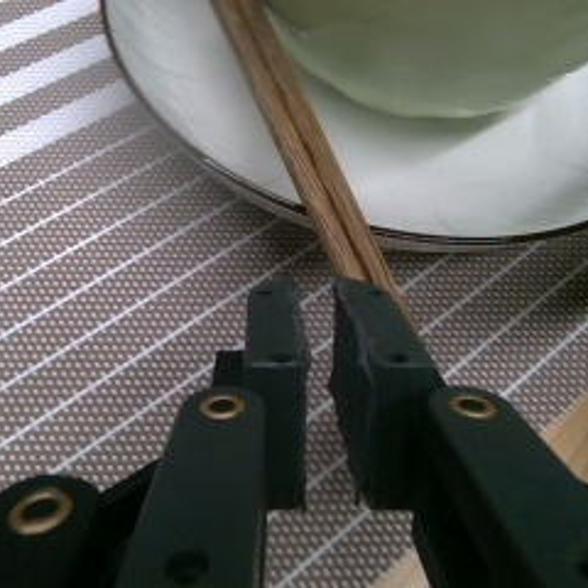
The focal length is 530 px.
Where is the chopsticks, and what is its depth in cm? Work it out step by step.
Position in the image: (300, 138)
Edges: (288, 172), (330, 152)
Span in pixels = √((330 − 288)² + (172 − 152)²) = 47 px
Actual span ≈ 1.1 cm
Distance = focal length × actual span / span in pixels = 530 × 1.1 / 47 = 12.4 cm
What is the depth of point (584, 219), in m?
0.127
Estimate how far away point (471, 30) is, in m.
0.109
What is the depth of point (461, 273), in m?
0.153
